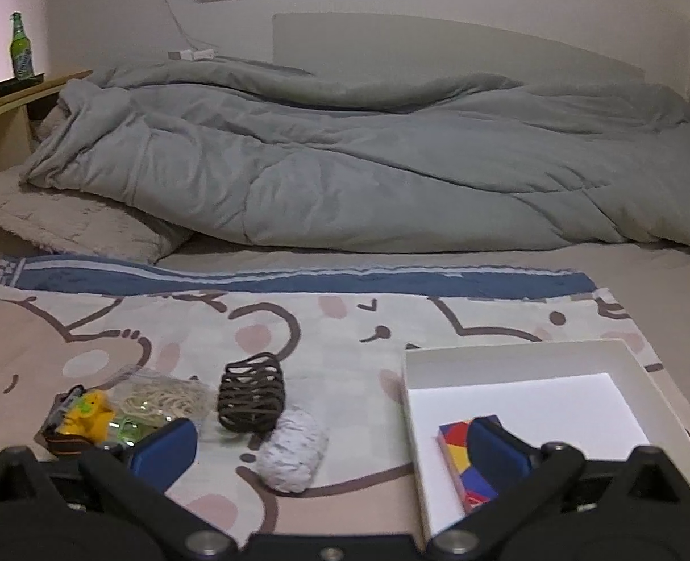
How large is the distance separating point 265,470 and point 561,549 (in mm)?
303

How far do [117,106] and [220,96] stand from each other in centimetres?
21.9

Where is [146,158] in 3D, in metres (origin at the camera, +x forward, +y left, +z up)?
(0.606, 0.315, 0.201)

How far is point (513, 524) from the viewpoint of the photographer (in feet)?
0.185

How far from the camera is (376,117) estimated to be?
2.704ft

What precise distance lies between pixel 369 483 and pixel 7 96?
40.51 inches

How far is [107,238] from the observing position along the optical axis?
590mm

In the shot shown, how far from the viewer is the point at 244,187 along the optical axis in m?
0.661

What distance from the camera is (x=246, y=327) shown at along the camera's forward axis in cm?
48.9

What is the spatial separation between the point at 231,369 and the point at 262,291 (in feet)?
0.540

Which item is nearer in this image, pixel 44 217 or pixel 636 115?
pixel 44 217

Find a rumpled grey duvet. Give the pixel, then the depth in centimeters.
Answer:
[354,161], 71.3 centimeters

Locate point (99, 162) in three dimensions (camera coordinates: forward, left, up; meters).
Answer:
(0.568, 0.382, 0.194)

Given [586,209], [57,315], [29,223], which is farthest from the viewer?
[586,209]

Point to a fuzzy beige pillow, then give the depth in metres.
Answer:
[59,223], 0.554 metres

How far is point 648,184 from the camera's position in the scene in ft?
2.298

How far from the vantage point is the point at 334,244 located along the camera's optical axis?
0.679 metres

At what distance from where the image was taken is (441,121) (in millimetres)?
802

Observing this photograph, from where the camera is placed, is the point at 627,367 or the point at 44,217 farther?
the point at 44,217

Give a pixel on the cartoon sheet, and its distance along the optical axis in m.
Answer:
(270, 320), 0.496 m
